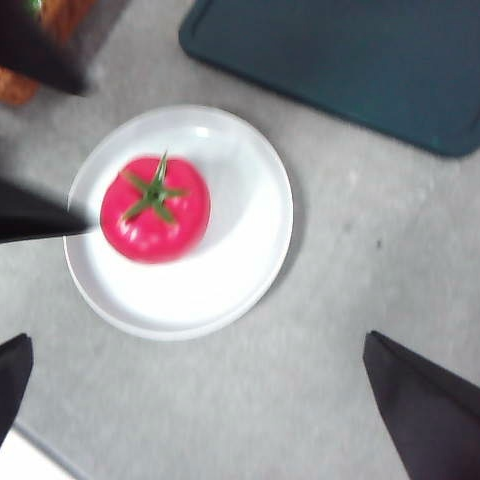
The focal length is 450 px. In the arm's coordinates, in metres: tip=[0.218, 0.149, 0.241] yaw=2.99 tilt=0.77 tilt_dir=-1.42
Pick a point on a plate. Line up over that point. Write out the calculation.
Plate: at (188, 297)
Spot straight below the gripper: (282, 382)
Gap right in the image ≈ -0.067 m
Gap up in the image ≈ 0.062 m
Image right, in the arm's axes = (cos(yaw), sin(yaw)) = (cos(2.99), sin(2.99)) = (-0.989, 0.151)
Image up, in the arm's axes = (-sin(yaw), cos(yaw)) = (-0.151, -0.989)
Move = gap right × image right + gap up × image up = -0.067 × (-0.989, 0.151) + 0.062 × (-0.151, -0.989) = (0.057, -0.071) m
New position = tip + move = (0.218, 0.149) + (0.057, -0.071) = (0.275, 0.078) m
Length of the move = √(0.057² + (-0.071)²) = 0.091 m
Lined up already (within 0.02 m)? 0.091 ≥ 0.02, so no
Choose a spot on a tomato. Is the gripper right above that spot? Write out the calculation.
Tomato: at (155, 207)
Spot straight below the gripper: (282, 382)
Gap right in the image ≈ -0.074 m
Gap up in the image ≈ 0.113 m
Image right, in the arm's axes = (cos(yaw), sin(yaw)) = (cos(2.99), sin(2.99)) = (-0.989, 0.151)
Image up, in the arm's axes = (-sin(yaw), cos(yaw)) = (-0.151, -0.989)
Move = gap right × image right + gap up × image up = -0.074 × (-0.989, 0.151) + 0.113 × (-0.151, -0.989) = (0.056, -0.123) m
New position = tip + move = (0.218, 0.149) + (0.056, -0.123) = (0.274, 0.026) m
Length of the move = √(0.056² + (-0.123)²) = 0.135 m
Lined up (within 0.02 m)? 0.135 ≥ 0.02, so no
